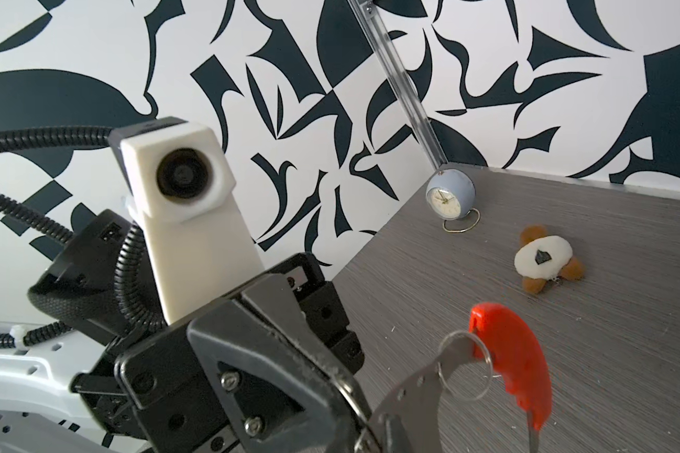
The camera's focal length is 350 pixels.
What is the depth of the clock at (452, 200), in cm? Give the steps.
Actual span ≈ 8.5 cm
Endpoints: (434, 212), (474, 188)
Span in pixels = √((474 − 434)² + (212 − 188)²) = 47 px
Distance from the camera = focal length × actual span / span in pixels = 350 × 8.5 / 47 = 63.3 cm
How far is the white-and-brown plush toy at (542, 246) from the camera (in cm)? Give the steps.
Actual span ≈ 8.7 cm
Endpoints: (535, 225), (553, 280)
Span in pixels = √((553 − 535)² + (280 − 225)²) = 58 px
Distance from the camera = focal length × actual span / span in pixels = 350 × 8.7 / 58 = 52.5 cm
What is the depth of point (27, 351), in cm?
27.5
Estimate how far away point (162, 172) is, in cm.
13.7
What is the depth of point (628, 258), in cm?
45.3
